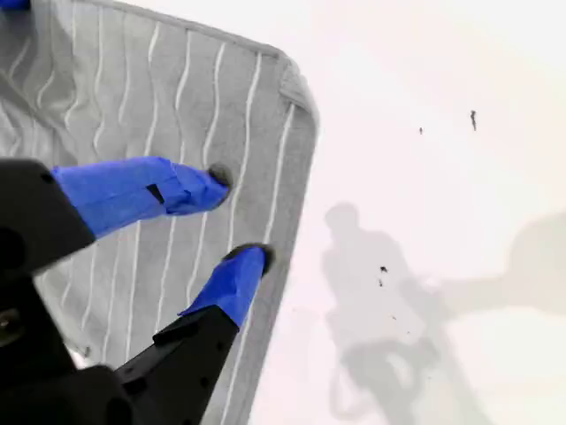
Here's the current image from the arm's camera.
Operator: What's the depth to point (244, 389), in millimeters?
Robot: 270 mm
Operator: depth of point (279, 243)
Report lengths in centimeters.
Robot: 23.5 cm
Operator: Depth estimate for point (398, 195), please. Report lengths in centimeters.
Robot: 20.1 cm
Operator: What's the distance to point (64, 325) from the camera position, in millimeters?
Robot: 347 mm
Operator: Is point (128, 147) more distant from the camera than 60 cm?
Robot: No
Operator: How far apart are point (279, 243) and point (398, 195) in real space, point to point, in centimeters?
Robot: 7.4 cm
